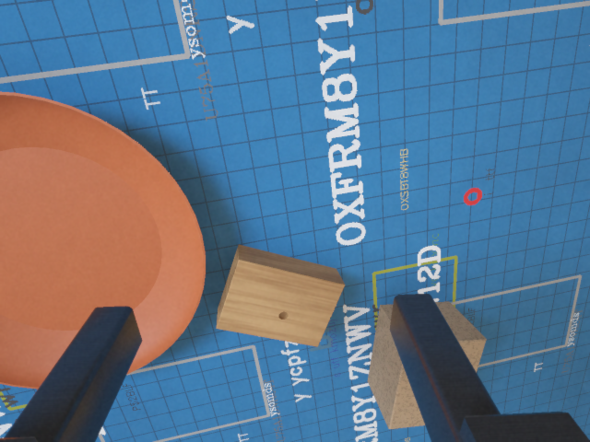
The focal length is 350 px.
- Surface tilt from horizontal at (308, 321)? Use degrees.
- ~0 degrees
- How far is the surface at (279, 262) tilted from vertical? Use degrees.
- ~0 degrees
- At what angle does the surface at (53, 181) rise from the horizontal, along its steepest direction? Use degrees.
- ~0 degrees
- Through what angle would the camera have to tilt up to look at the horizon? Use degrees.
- ~67 degrees
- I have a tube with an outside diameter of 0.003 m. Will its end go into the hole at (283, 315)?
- yep
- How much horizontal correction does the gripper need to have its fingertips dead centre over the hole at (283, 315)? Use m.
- ~0.066 m
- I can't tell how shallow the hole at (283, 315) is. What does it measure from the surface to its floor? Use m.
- ~0.003 m
